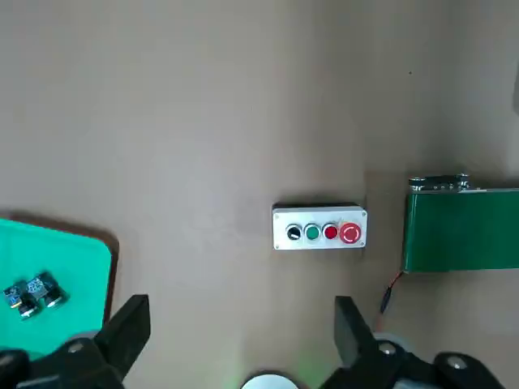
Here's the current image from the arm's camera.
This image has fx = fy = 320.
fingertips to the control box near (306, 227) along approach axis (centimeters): 40.9
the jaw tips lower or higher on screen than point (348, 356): higher
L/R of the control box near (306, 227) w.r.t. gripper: right
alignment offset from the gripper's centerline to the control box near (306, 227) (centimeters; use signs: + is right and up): 8.4, -5.2
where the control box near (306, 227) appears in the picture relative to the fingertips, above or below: above
